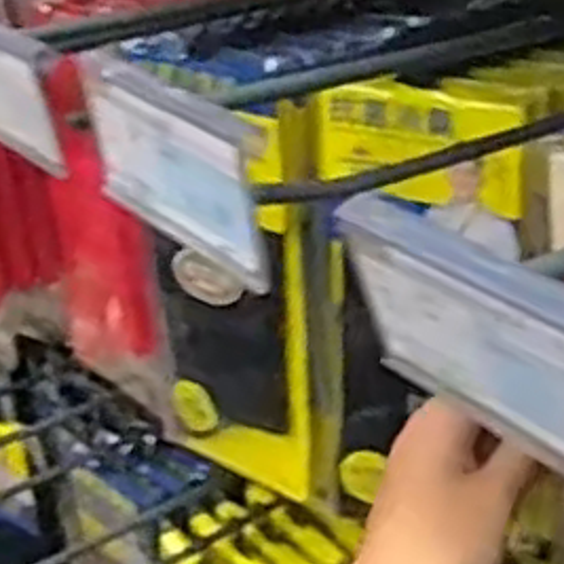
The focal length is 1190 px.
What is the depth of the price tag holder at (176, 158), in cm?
30.6
